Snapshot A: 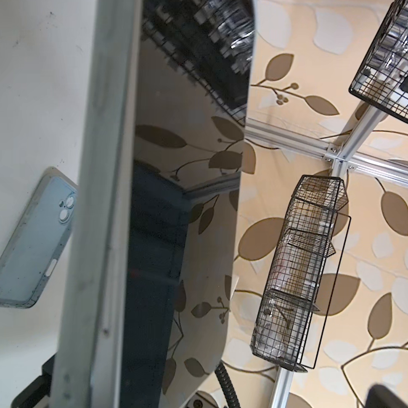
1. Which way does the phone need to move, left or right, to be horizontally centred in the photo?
Right.
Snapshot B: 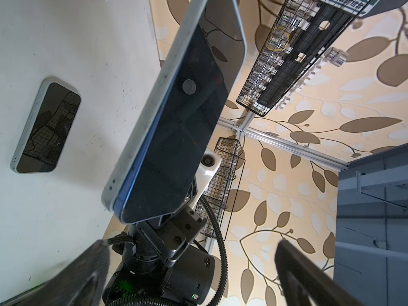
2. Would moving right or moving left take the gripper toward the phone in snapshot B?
Left.
